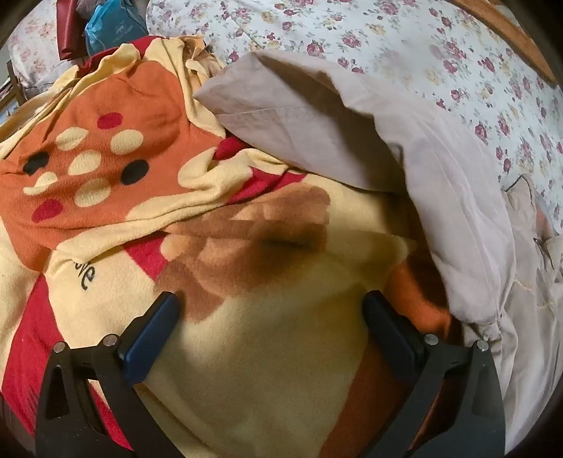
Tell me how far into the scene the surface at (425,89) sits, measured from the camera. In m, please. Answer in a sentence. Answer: The picture puts the surface at (425,89) at a depth of 0.183 m.
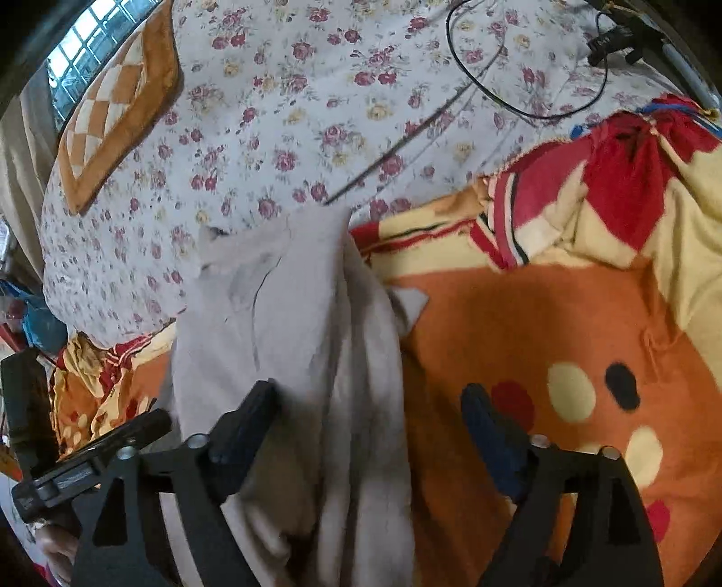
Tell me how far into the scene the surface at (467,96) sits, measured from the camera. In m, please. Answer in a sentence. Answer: The picture puts the surface at (467,96) at a depth of 0.223 m.
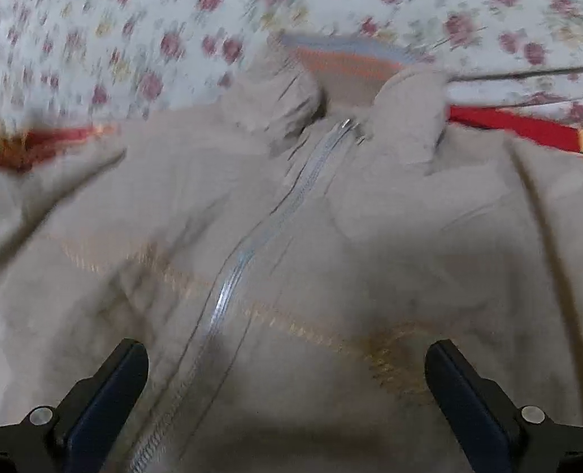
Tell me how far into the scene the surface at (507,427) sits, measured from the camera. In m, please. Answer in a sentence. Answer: The picture puts the surface at (507,427) at a depth of 0.061 m.
